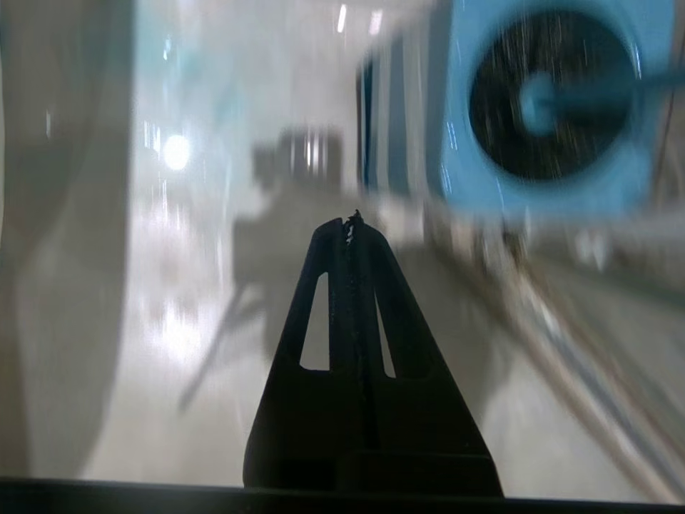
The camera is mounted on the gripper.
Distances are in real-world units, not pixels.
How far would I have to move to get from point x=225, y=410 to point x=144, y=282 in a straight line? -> 12.1 cm
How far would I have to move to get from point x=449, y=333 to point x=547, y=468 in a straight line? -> 17.3 cm
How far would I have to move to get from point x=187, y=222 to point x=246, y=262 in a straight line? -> 5.3 cm
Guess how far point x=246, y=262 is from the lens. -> 34.5 cm
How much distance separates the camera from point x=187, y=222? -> 33.0 cm
